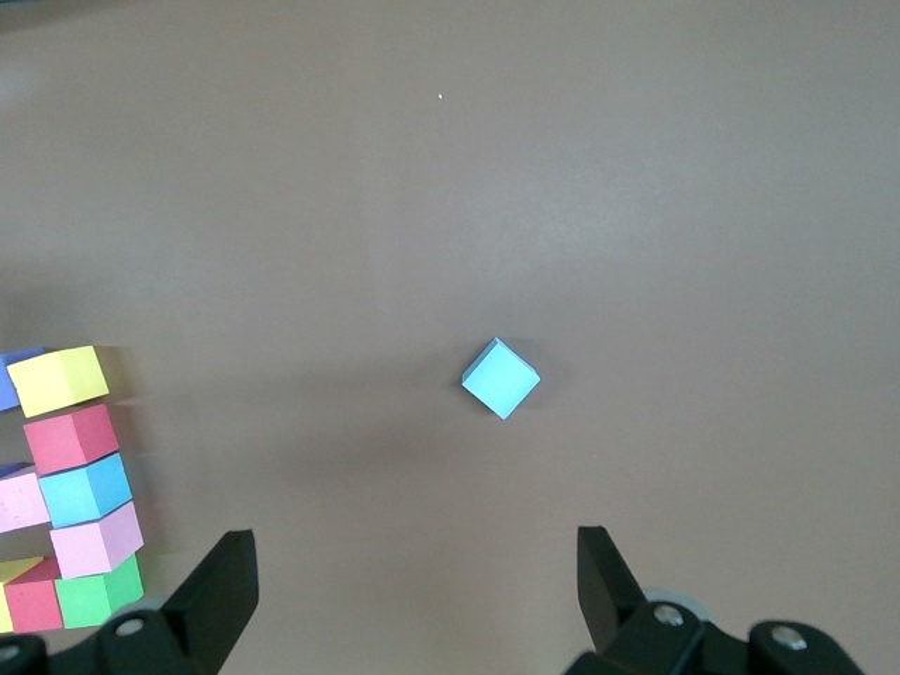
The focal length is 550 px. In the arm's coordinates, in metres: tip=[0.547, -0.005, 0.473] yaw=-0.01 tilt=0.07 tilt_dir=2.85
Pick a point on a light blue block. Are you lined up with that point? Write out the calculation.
Light blue block: at (498, 378)
Going straight down, the gripper lands at: (468, 351)
Error right in the picture ≈ 0.033 m
Error up in the picture ≈ -0.023 m
Picture right, in the arm's axes = (cos(yaw), sin(yaw)) = (cos(-0.01), sin(-0.01)) = (1.000, -0.010)
Picture up, in the arm's axes = (-sin(yaw), cos(yaw)) = (0.010, 1.000)
Move = error right × picture right + error up × picture up = 0.033 × (1.000, -0.010) + (-0.023) × (0.010, 1.000) = (0.033, -0.023) m
Target = tip + move = (0.547, -0.005) + (0.033, -0.023) = (0.580, -0.028) m
Distance to move = √(0.033² + (-0.023)²) = 0.040 m
Lined up (within 0.02 m)? 0.040 ≥ 0.02, so no
